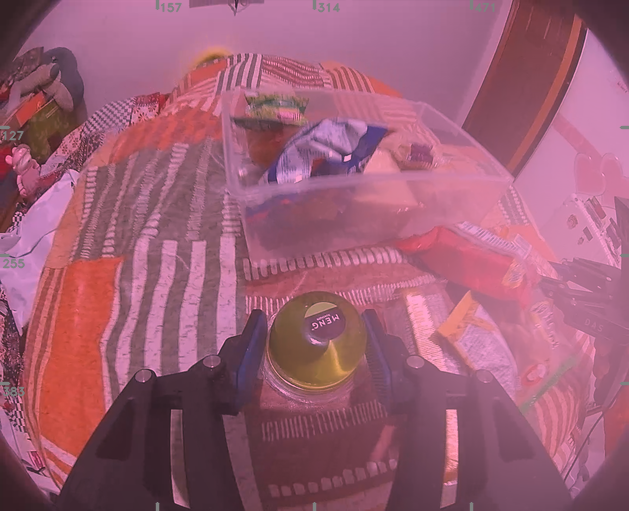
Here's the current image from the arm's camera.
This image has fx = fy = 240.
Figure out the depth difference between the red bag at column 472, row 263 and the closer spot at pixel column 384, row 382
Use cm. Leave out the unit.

7.4

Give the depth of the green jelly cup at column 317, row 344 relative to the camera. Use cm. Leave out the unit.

9.0

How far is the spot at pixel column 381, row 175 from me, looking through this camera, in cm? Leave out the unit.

12.8

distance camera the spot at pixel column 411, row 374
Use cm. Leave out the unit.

6.8

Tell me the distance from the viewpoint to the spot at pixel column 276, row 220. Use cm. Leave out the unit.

13.0

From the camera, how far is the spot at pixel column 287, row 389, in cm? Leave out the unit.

10.9

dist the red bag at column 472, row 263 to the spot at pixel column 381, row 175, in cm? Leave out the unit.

9.1

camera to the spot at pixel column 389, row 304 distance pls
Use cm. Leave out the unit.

15.8

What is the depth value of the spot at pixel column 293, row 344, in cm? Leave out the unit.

9.2

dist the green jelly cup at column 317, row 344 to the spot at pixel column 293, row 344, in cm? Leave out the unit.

1.0

